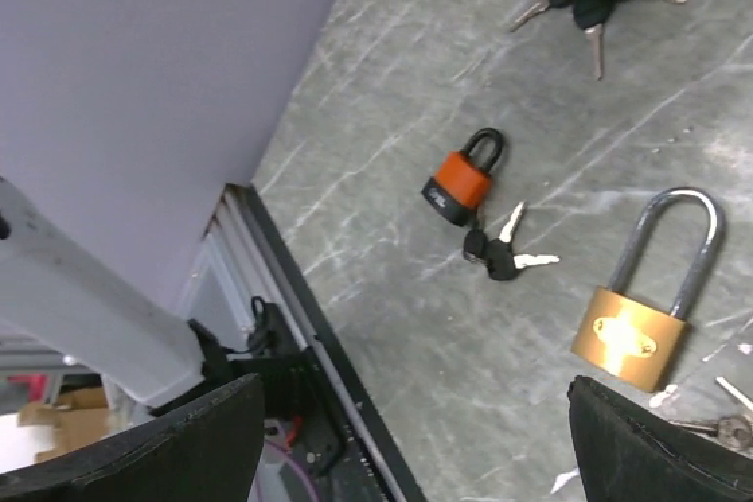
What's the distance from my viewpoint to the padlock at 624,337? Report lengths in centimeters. 30.7 cm
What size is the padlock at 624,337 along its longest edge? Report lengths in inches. 4.5 in
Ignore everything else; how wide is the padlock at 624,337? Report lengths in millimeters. 49 mm
